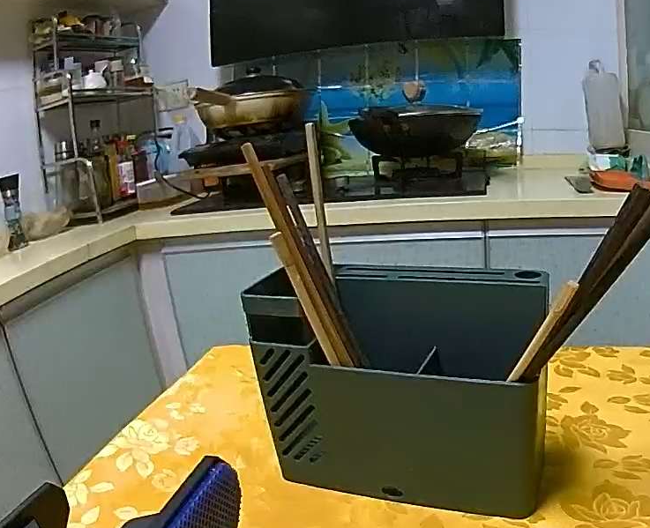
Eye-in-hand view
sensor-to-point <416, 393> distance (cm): 34.1
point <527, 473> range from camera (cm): 32.5
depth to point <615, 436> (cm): 40.0
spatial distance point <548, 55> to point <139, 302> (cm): 127.4
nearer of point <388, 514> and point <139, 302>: point <388, 514>
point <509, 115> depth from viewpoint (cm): 145.6
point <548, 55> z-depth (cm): 137.6
